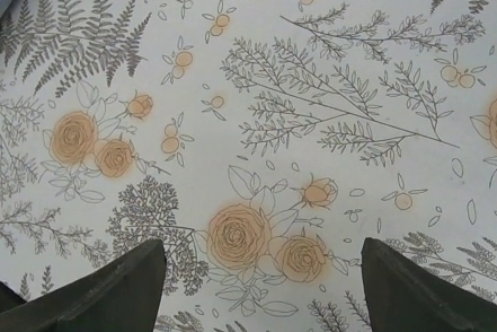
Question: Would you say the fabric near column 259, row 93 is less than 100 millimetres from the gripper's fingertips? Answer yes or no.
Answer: no

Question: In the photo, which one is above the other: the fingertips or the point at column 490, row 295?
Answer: the fingertips

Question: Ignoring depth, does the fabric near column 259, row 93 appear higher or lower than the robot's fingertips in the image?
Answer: higher

